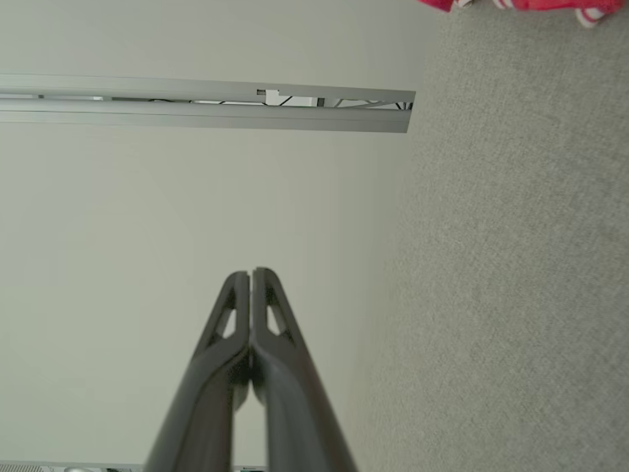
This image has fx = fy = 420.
the surface at (34, 416) rearward offset from the surface at (20, 36): 38 cm
the surface at (418, 156) depth (from camera): 38 cm
range the surface at (146, 370) to the surface at (418, 156): 82 cm
d(the surface at (34, 416), the surface at (20, 36)): 91 cm
camera-to-surface at (78, 384) distance: 93 cm
